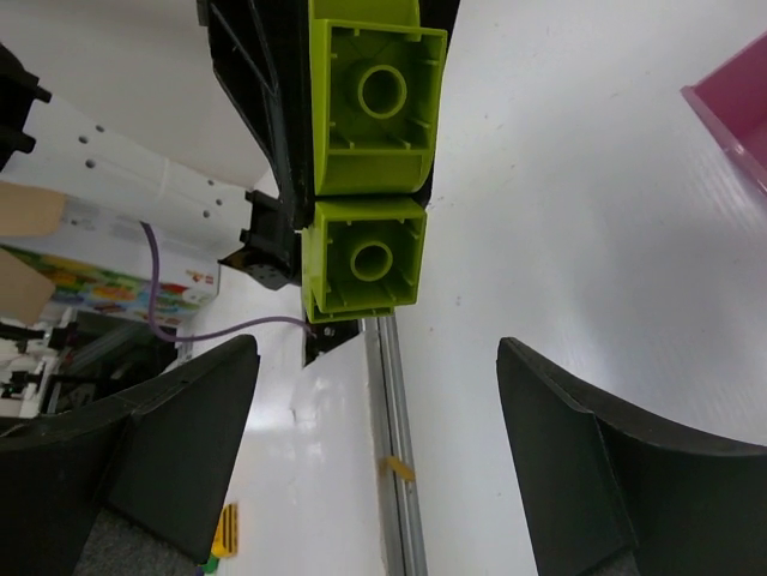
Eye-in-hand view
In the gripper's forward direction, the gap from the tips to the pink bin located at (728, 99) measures 16.9 cm.
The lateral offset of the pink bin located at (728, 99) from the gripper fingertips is 19.3 cm to the right.
